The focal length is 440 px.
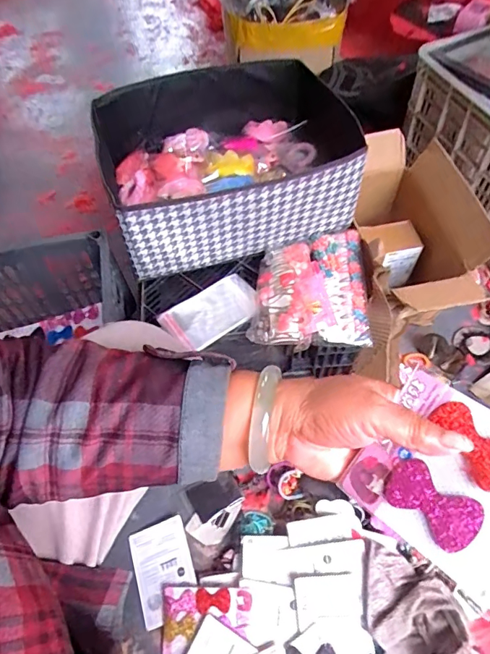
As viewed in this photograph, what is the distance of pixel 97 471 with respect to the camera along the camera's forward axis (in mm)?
298

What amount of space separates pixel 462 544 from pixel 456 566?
1.2cm

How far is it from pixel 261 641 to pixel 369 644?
15.4 centimetres

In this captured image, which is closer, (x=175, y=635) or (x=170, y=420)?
(x=170, y=420)

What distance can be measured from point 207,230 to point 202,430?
0.465m

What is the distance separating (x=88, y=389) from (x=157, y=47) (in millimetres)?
1594

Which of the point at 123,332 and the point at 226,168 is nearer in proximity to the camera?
the point at 123,332

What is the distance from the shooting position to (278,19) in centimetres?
109.1

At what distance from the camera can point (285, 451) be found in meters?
0.301

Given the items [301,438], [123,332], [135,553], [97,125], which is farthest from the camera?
[97,125]

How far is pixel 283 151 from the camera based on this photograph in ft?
2.762

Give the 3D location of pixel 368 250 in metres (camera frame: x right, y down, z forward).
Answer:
(0.210, -0.129, 0.740)

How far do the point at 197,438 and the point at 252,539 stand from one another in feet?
1.603

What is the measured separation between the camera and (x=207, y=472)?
0.305m

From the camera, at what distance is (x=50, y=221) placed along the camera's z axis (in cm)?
123.6

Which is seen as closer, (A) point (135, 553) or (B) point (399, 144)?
(A) point (135, 553)

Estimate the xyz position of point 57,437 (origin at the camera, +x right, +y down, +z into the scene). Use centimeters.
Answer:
(-12.4, 7.3, 28.9)

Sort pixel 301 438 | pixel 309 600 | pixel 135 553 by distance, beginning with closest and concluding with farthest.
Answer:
pixel 301 438, pixel 309 600, pixel 135 553

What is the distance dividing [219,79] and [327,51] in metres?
0.507

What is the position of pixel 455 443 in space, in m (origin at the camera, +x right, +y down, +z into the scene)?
(0.124, 0.069, 0.258)

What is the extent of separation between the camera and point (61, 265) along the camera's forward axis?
2.612ft

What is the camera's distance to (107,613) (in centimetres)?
40.0

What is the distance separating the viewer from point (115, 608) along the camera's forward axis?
407mm
